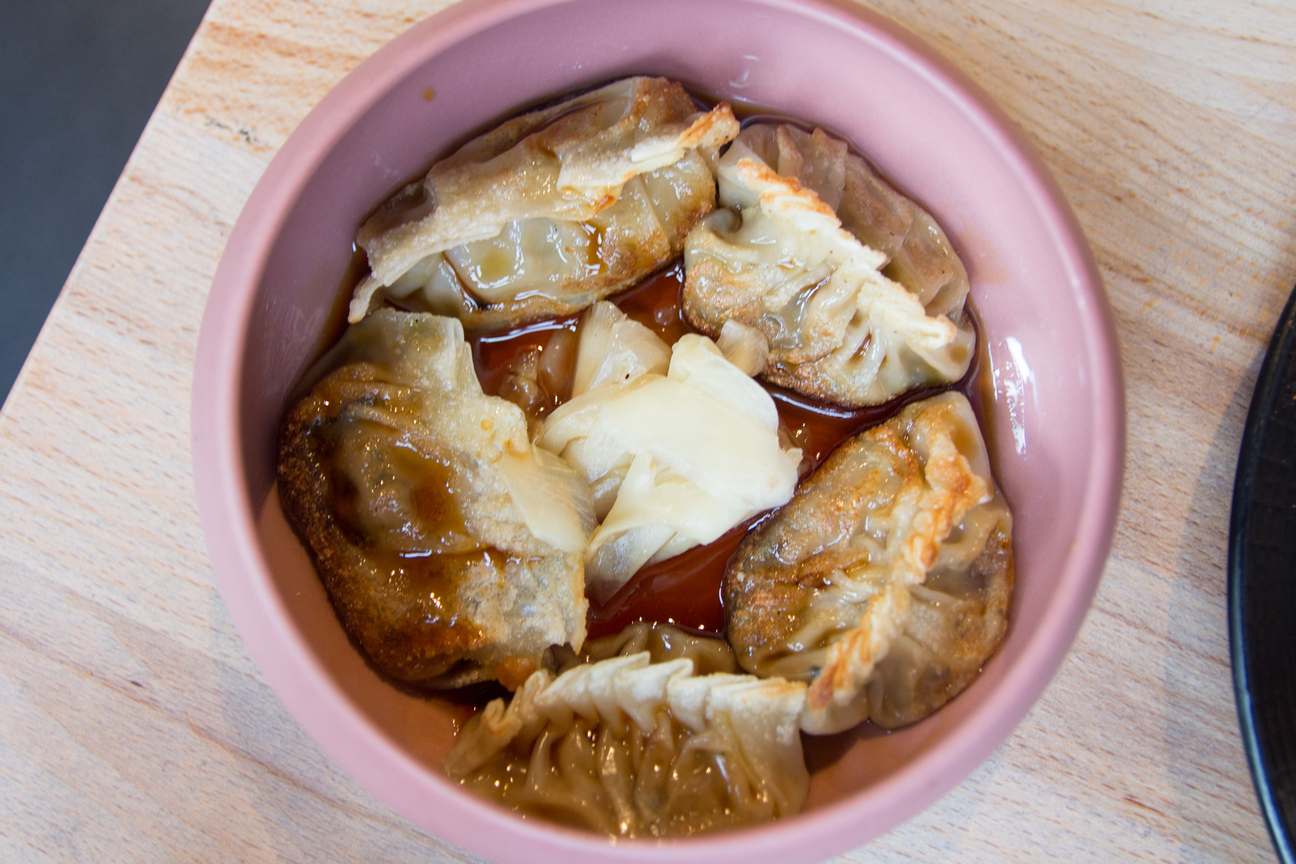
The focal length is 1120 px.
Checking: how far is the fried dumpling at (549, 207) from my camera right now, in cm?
20.4 cm
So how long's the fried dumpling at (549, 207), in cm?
7.7 cm
